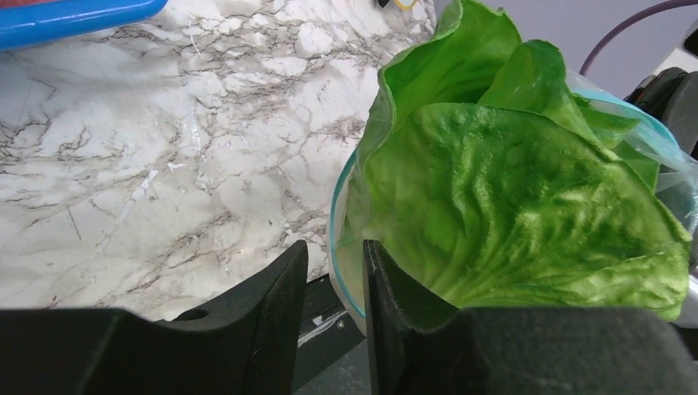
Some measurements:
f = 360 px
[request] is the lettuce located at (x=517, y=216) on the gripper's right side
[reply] Yes
